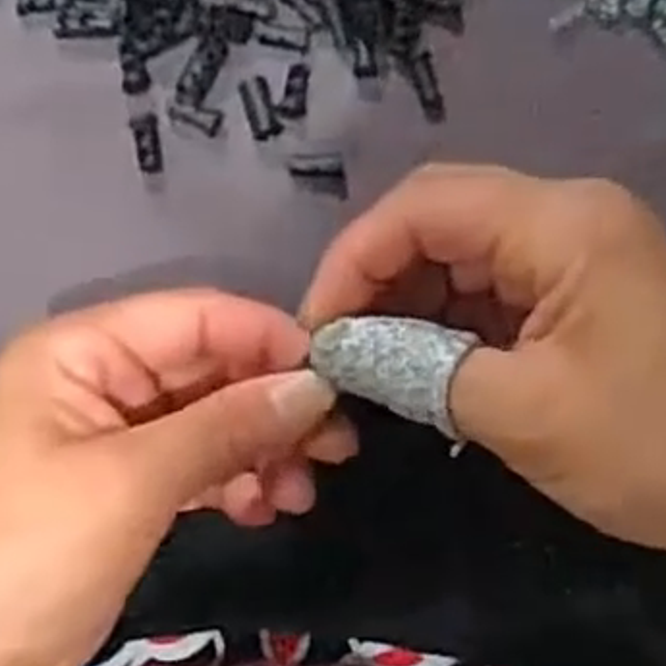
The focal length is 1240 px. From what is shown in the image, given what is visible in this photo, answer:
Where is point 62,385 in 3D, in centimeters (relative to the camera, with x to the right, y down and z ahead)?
(-6.7, 1.3, 31.2)

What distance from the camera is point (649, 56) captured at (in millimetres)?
389

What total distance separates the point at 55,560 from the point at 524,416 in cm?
11.4

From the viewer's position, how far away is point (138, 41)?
0.39 metres

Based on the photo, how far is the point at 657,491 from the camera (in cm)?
28.4

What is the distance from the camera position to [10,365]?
31.4 cm

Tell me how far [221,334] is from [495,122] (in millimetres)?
117

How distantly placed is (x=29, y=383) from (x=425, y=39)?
166 millimetres

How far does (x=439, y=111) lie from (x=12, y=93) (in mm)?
130

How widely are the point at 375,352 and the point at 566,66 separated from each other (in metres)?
0.14

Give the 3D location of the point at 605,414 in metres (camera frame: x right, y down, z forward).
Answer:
(0.062, 0.019, 0.281)

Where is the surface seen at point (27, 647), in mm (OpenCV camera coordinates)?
(-72, 74, 292)

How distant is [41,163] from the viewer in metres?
0.38

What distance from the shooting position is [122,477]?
0.30m

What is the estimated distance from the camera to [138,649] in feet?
1.43

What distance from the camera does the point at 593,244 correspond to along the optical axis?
0.28 meters

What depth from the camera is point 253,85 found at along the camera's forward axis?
1.260 feet
